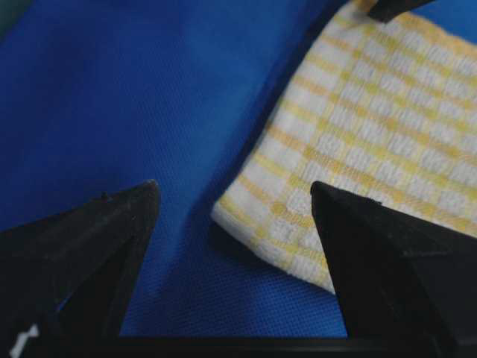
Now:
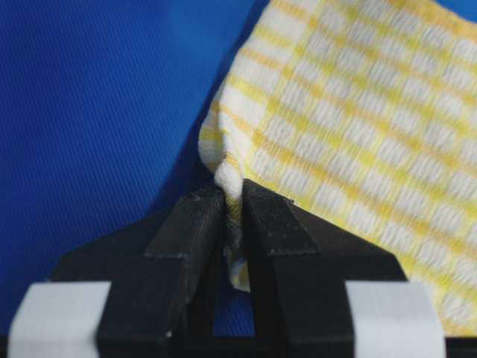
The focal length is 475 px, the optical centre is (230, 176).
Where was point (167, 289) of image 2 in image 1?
on the gripper
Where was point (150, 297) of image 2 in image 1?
on the gripper
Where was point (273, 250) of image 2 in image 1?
on the gripper
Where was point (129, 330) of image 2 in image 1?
on the gripper
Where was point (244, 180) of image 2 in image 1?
moved
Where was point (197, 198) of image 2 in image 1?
on the gripper
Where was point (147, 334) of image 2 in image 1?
on the gripper
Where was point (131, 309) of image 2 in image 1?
on the gripper
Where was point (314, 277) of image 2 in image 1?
on the gripper
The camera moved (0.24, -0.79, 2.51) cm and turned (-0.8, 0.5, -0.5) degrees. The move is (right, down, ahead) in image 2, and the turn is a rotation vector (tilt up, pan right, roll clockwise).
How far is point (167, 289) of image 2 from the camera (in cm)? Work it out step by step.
Same point in image 1: it moves with the camera, so can't triangulate
Estimated depth ≈ 7.8 cm
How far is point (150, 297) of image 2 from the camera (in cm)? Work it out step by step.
Same point in image 1: it moves with the camera, so can't triangulate
Estimated depth ≈ 7.6 cm
